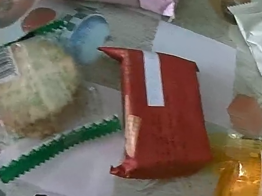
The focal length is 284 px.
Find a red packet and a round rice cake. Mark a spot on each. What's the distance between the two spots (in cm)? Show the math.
Red packet: at (164, 114), depth ≈ 14.1 cm
Round rice cake: at (35, 85), depth ≈ 12.9 cm
Difference in the image plane ≈ 6.5 cm
Depth difference = 14.1 - 12.9 = 1.2 cm
Straight-line distance = √(difference in the image plane² + depth difference²) = √(6.5² + 1.2²) = 6.6 cm
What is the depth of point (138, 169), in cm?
13.3
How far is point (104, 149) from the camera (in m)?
0.151
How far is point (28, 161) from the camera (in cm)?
12.3
